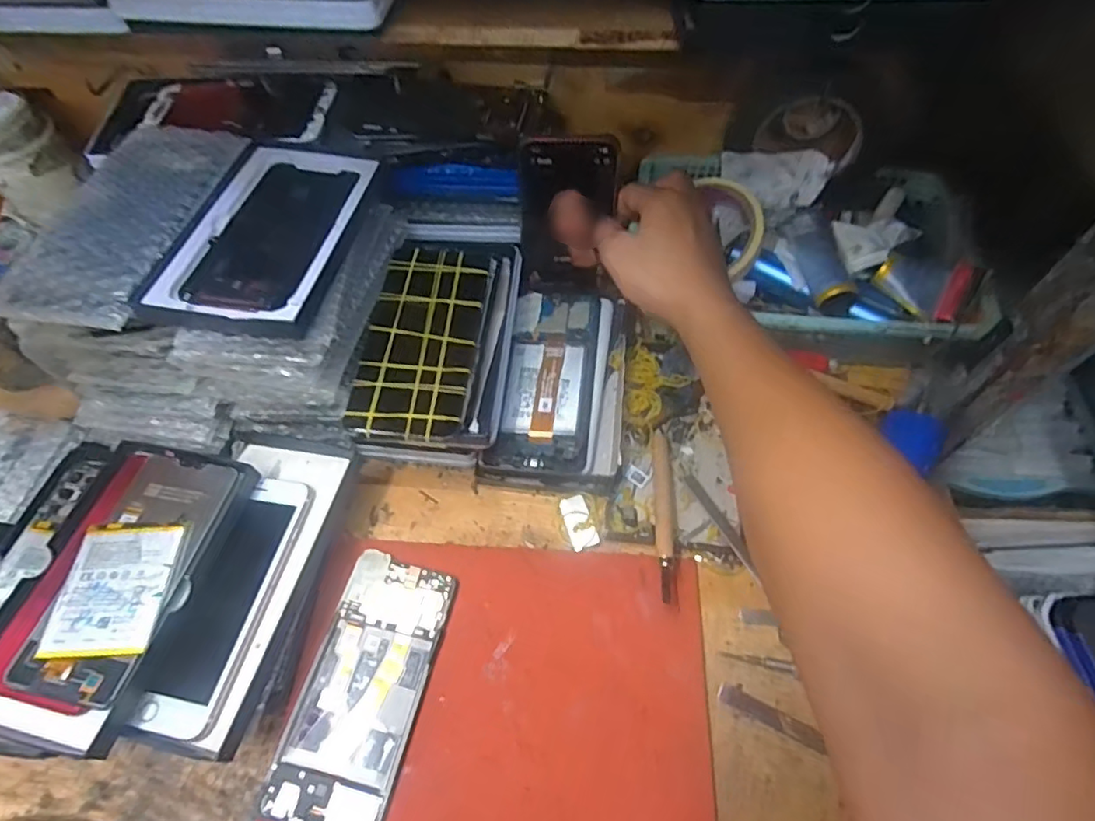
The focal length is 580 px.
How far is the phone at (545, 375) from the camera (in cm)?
45.3
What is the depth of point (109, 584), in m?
0.35
